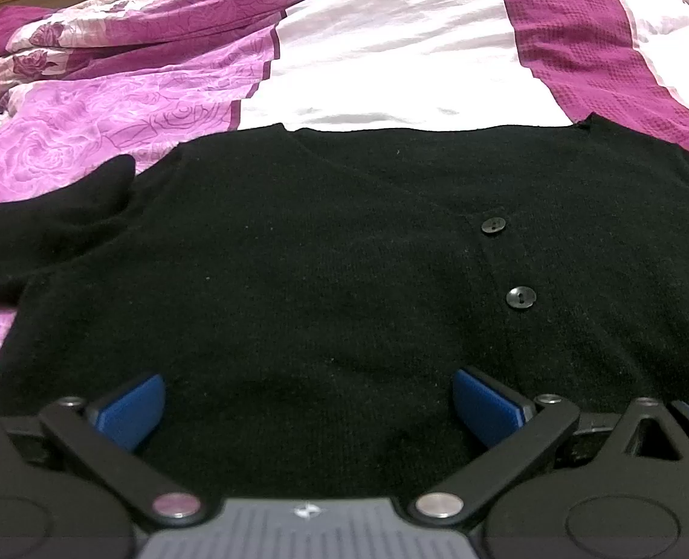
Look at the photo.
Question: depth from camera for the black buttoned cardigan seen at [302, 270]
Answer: Approx. 197 mm.

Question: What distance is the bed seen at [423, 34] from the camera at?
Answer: Approx. 483 mm.

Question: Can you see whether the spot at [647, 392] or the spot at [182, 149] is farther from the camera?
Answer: The spot at [182, 149].

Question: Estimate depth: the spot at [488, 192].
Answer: Approx. 251 mm.

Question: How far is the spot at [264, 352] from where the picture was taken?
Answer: Approx. 157 mm.

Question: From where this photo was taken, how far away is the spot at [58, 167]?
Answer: Approx. 356 mm.

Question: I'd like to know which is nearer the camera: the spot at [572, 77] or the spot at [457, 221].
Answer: The spot at [457, 221].

